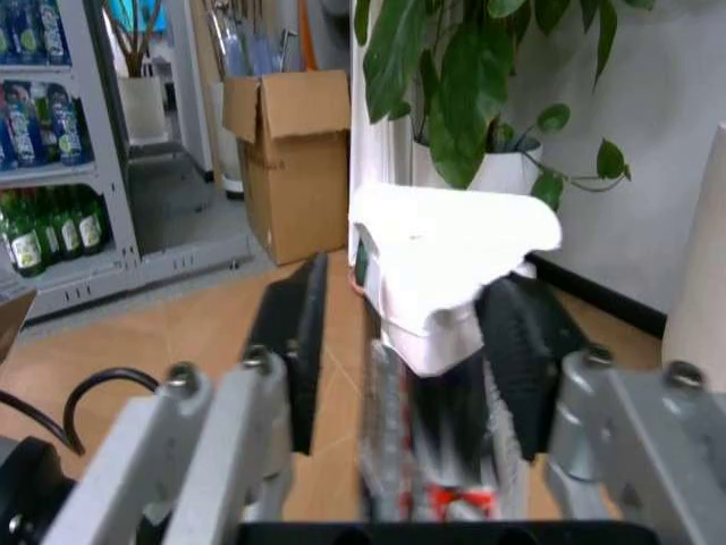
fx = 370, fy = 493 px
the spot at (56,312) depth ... 1.3 m
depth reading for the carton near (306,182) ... 1.5 m
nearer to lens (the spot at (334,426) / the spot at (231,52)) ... The spot at (334,426)
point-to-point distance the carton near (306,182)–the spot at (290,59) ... 0.6 m
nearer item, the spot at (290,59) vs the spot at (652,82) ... The spot at (652,82)
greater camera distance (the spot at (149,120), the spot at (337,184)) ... The spot at (149,120)
